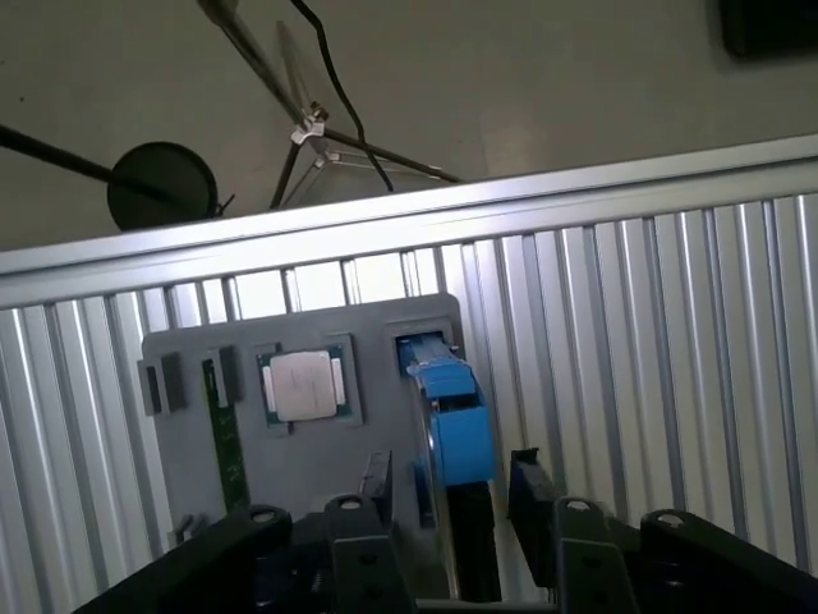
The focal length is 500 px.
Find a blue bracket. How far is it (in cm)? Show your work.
Position in the image: (462, 421)
Edges: (431, 414), (481, 395)
Apparent size = √((481 - 431)² + (414 - 395)²) = 53 px
Actual size ≈ 2.0 cm
Depth = focal length · actual size / apparent size = 500 · 2.0 / 53 = 18.9 cm
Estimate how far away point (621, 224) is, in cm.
32.8
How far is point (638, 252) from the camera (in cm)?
32.8
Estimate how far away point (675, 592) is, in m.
0.09
